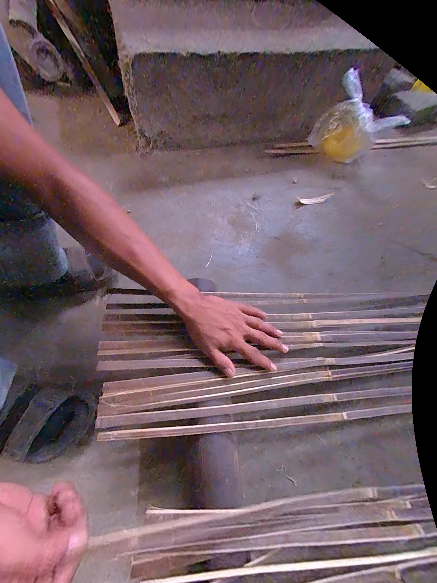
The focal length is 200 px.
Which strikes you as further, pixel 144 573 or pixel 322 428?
pixel 322 428

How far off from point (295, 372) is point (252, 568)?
0.222m

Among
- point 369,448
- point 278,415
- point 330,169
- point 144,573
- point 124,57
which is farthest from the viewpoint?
point 330,169

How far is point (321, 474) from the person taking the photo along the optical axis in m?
0.325

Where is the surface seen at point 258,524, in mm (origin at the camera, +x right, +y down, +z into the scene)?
(47, 278, 237)

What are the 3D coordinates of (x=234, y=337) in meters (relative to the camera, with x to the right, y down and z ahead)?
(0.024, 0.068, 0.297)

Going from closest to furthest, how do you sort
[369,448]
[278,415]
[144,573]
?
[144,573] → [278,415] → [369,448]

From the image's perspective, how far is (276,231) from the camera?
52.1 cm

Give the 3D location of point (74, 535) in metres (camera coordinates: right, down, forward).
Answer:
(-0.121, 0.205, 0.167)

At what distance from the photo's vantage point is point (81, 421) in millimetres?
327

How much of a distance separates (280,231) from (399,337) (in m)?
0.338

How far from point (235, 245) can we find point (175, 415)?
0.378 metres

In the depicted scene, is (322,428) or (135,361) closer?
(135,361)

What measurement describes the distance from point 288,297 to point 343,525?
31.4 centimetres

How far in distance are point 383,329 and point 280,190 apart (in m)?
0.425

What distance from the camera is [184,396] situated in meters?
0.279

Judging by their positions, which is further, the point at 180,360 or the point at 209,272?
the point at 209,272

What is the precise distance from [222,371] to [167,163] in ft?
2.122

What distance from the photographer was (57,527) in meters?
0.168

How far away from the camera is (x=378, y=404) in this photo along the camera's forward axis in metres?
0.327

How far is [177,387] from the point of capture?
278 millimetres

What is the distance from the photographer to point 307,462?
332 millimetres

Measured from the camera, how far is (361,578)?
0.785ft
